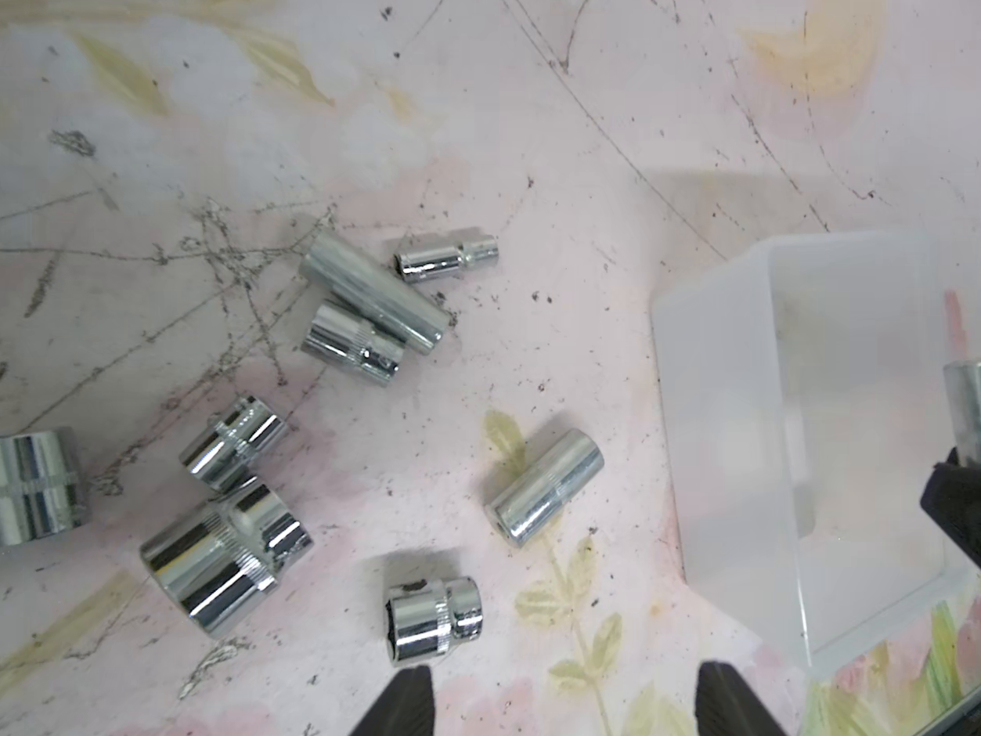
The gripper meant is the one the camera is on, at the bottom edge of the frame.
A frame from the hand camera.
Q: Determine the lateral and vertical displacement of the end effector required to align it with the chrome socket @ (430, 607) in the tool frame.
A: Left 4.3 cm / down 4.7 cm.
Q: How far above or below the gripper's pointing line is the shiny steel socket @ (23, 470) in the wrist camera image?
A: Up 1.4 cm.
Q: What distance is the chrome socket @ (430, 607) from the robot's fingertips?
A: 8.9 cm.
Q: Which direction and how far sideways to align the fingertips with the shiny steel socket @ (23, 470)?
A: Left 13.4 cm.
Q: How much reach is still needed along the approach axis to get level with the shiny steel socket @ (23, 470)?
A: 4.7 cm.
